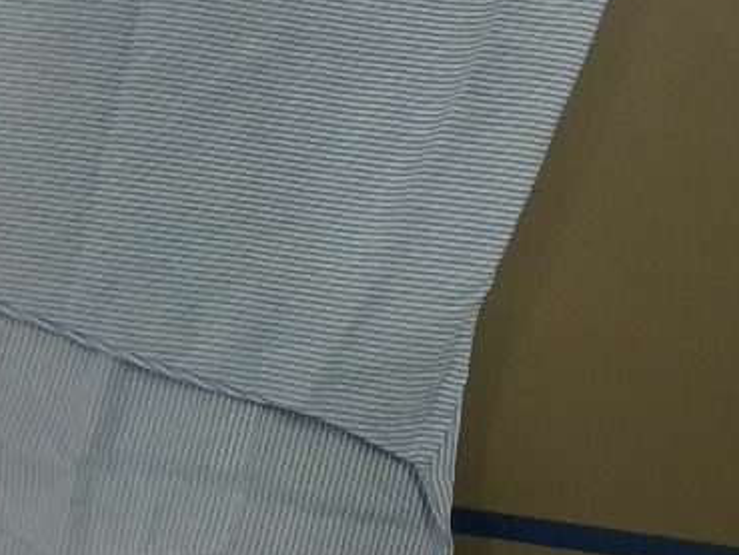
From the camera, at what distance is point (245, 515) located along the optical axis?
35.2 cm

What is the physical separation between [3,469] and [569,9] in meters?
0.266

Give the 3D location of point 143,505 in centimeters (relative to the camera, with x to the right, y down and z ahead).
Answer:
(-8.2, 8.3, 34.8)

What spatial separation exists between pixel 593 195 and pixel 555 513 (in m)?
0.120

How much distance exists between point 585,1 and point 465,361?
14.1 centimetres

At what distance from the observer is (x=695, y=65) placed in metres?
0.343

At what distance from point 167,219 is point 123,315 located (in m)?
0.038

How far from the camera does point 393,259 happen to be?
1.123 feet

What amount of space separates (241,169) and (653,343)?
0.553ft

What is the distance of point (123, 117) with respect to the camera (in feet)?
1.151

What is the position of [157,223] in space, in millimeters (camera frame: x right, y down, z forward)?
(-78, -20, 348)

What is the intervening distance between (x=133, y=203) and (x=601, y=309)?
180 millimetres

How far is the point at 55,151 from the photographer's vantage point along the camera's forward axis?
1.151 feet

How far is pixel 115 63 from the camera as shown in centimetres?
35.1

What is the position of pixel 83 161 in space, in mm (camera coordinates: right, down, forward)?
(-107, -44, 351)

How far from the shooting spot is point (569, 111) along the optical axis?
1.135 ft

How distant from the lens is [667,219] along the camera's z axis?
0.345m

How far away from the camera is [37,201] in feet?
1.140
